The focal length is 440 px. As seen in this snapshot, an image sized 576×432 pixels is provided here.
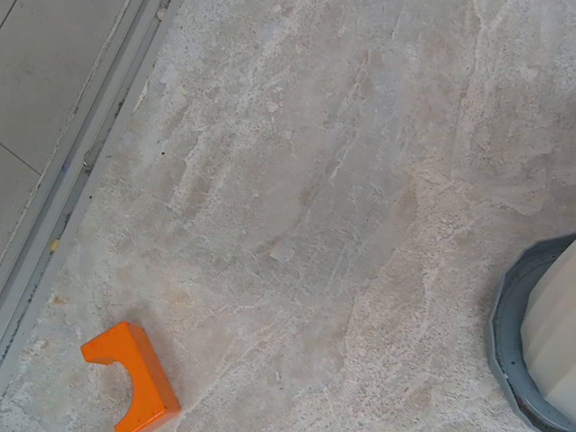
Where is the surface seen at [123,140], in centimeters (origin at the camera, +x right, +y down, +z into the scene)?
(-12.3, -5.1, 35.6)

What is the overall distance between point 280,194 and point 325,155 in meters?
0.04

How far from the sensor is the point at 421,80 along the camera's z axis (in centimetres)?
35.2

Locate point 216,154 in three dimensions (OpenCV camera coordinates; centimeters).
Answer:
(-5.2, -4.2, 34.5)

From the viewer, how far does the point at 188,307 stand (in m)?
0.30

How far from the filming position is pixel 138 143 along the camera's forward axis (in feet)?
1.16

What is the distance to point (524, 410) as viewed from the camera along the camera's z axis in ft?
0.84

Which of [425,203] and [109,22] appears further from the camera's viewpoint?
[109,22]

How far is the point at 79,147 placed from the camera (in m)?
0.37

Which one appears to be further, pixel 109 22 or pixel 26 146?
pixel 109 22

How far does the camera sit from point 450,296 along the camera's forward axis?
11.51 inches

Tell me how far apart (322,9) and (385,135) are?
0.12 meters

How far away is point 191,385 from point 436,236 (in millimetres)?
192

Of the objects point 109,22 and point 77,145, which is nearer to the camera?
point 77,145

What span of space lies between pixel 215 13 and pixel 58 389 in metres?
0.29

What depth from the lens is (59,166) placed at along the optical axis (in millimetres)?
378

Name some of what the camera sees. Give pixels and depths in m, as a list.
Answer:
- orange block (149, 378): 0.263 m

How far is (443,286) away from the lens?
0.968 feet
